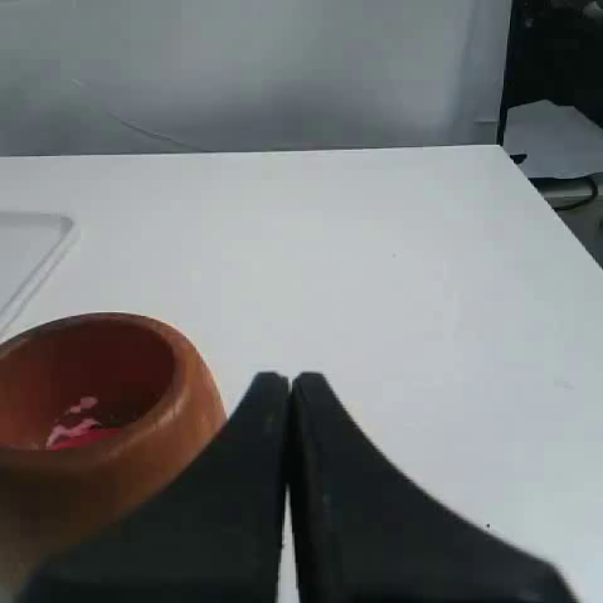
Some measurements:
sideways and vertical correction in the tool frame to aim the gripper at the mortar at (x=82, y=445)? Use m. Left by 0.070 meters, down by 0.059 meters
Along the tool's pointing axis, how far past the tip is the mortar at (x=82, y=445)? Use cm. 8.5 centimeters
